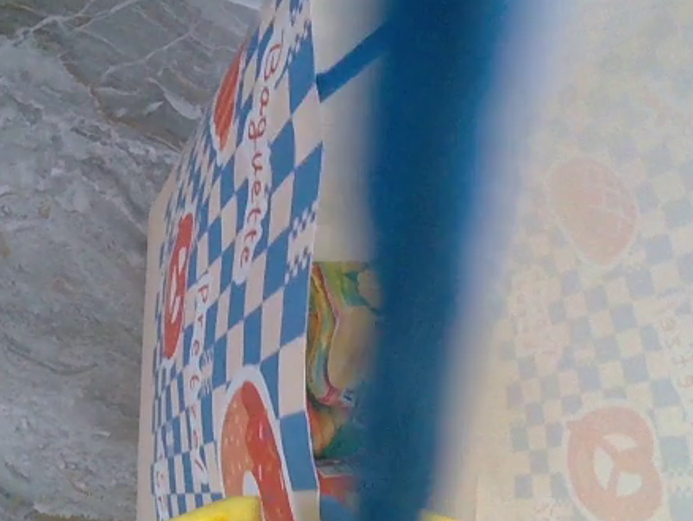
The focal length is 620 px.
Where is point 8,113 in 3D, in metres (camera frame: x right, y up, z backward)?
(-0.205, 0.090, -0.364)

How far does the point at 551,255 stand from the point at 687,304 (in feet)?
0.23

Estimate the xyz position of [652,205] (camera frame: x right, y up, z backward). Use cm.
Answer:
(13.5, 2.4, -28.9)

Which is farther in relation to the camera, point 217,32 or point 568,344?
point 217,32

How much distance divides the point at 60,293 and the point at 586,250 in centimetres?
28.3

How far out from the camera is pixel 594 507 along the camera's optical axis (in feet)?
0.93

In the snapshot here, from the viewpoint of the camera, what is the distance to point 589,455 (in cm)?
29.4

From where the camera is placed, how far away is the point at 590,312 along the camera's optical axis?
1.019ft

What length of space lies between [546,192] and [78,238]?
0.26 metres

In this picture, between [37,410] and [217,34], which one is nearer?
[37,410]

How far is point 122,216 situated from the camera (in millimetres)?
375

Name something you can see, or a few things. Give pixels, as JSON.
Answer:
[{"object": "blue cord handle", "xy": [434, 200]}]

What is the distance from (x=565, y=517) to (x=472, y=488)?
6.5 cm

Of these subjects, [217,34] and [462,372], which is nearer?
[462,372]

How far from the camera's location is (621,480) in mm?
278

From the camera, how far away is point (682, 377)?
10.67 inches

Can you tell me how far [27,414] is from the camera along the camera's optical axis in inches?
12.34

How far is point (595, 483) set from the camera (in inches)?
11.26
